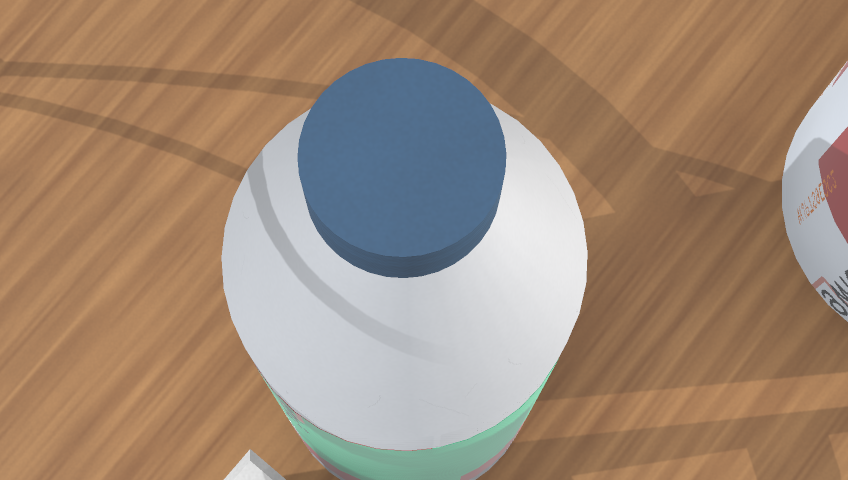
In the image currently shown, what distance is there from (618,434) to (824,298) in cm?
6.7

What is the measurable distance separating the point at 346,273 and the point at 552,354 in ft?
0.160

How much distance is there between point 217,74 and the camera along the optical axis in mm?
416

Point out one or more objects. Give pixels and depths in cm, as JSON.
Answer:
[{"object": "bottle", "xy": [405, 289], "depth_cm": 22.7}]

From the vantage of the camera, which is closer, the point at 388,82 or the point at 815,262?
the point at 388,82

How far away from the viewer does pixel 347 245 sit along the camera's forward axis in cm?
20.8

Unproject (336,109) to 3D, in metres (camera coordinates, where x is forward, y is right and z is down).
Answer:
(0.211, -0.013, -0.019)

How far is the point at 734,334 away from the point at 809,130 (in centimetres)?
5.9

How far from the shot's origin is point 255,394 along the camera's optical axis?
0.393 m

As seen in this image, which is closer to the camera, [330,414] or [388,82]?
[388,82]

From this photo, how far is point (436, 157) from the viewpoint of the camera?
0.685 feet

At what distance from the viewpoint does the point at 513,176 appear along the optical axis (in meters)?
0.242

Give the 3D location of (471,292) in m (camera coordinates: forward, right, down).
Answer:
(0.233, 0.008, 0.008)

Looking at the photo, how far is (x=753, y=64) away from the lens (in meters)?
0.418

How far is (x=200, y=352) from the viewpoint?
39.6 centimetres

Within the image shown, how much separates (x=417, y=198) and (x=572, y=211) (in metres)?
0.063

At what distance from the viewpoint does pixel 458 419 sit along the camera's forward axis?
255mm

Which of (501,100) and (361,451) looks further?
(501,100)
